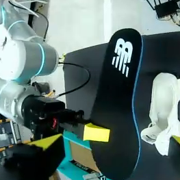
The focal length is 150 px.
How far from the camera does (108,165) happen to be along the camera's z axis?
0.760 feet

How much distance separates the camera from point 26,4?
2.762 m

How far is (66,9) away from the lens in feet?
6.742

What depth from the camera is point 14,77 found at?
33.3 centimetres

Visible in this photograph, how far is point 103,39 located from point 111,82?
1479 mm

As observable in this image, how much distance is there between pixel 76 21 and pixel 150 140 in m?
1.933

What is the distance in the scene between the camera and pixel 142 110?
1.706 ft

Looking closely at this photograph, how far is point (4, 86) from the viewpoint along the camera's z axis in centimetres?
32.3

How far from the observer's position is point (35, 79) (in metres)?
2.957

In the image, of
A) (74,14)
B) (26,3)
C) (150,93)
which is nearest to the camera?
(150,93)

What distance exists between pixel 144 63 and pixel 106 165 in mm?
391

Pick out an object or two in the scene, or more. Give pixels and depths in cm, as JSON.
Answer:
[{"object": "insole", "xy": [122, 90], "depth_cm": 20.9}]

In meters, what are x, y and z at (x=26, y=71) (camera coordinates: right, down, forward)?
(-0.165, -0.046, 0.344)

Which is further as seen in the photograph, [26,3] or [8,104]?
[26,3]

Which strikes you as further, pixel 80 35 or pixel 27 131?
pixel 27 131

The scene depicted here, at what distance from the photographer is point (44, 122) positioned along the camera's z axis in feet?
0.807

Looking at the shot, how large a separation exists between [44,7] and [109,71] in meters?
3.113

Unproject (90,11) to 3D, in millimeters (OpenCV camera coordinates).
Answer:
(-24, -1008, 1683)
